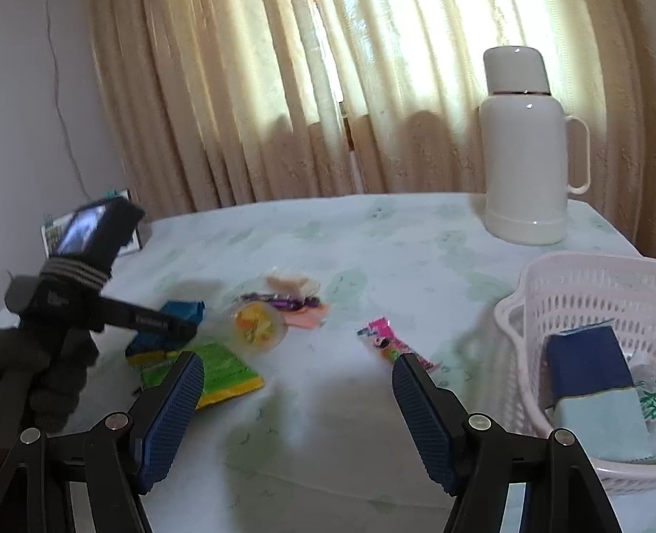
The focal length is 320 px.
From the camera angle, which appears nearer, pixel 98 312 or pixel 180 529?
pixel 180 529

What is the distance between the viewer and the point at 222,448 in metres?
0.18

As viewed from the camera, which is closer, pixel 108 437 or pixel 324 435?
pixel 108 437

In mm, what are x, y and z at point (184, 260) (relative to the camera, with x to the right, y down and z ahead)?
(-242, -11, 509)

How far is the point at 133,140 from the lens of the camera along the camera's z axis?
1146 mm

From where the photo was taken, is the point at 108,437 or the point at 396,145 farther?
the point at 396,145

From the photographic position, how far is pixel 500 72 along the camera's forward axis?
0.29 meters

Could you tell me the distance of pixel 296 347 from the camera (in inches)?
10.41

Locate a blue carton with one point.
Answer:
(594, 377)

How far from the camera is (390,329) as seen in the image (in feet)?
0.80

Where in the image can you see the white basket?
(610,277)

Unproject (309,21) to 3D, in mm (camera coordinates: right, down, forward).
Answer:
(-33, -723, 752)

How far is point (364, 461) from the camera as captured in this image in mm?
158

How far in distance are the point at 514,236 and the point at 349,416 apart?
1.005 ft

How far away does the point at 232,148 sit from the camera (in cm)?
102.8

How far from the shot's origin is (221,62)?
34.67 inches

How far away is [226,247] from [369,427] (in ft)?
1.36

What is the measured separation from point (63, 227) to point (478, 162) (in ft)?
3.74

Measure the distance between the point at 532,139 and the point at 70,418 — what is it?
1.838 ft

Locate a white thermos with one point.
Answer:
(526,146)
